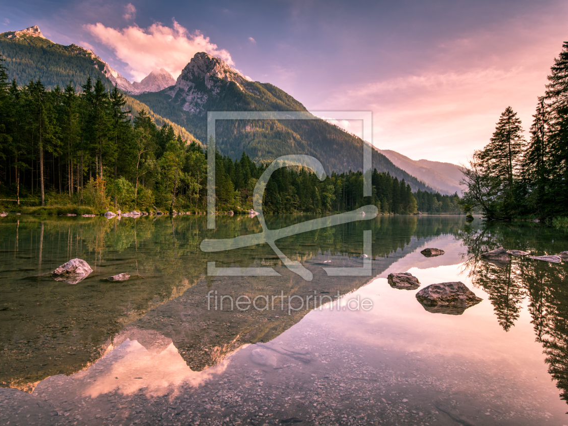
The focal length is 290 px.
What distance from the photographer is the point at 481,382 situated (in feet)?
10.8

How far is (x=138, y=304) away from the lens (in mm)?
6001

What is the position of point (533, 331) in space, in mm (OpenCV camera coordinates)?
(4207, 1999, 4781)

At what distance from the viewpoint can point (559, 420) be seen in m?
2.62

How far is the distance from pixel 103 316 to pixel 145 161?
61368 millimetres

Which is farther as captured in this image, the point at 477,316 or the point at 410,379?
the point at 477,316

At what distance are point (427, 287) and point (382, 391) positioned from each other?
4.71 m

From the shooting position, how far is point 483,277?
901cm

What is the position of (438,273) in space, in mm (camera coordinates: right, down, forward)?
(5309, 2066, 9793)

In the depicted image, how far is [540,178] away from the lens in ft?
116

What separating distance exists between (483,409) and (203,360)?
315cm

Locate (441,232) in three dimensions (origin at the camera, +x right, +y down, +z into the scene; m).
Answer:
(16.53, 2.05, 29.81)

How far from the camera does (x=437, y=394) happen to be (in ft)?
9.96

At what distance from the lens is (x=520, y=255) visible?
13027 mm

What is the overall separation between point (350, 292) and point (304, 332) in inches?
113

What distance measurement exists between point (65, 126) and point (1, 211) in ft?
55.1

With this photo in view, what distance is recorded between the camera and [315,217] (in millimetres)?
74671

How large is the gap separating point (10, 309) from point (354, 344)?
632cm

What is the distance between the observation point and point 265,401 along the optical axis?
2.87 m

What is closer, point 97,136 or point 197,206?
point 97,136

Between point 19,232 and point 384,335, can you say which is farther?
point 19,232

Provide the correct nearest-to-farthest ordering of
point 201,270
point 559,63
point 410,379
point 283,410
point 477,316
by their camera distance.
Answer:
point 283,410
point 410,379
point 477,316
point 201,270
point 559,63

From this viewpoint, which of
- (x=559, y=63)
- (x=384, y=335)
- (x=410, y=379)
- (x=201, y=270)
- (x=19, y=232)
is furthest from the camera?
(x=559, y=63)
